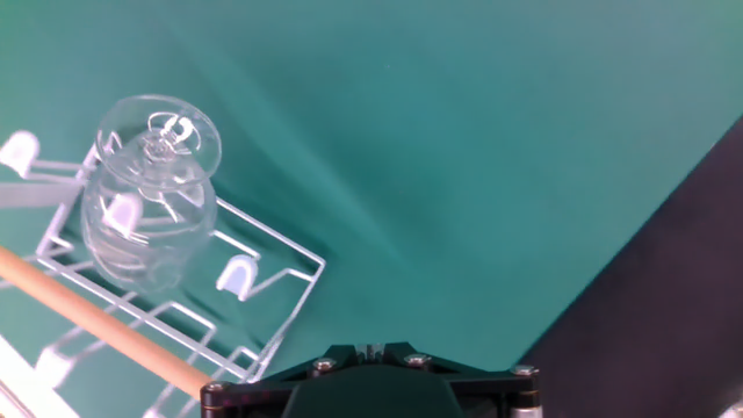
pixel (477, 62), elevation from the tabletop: 0.0 cm
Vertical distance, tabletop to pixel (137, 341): 17.8 cm
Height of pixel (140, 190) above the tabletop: 15.8 cm
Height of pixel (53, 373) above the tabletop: 15.9 cm
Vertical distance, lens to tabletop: 48.2 cm
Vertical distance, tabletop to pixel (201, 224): 12.4 cm
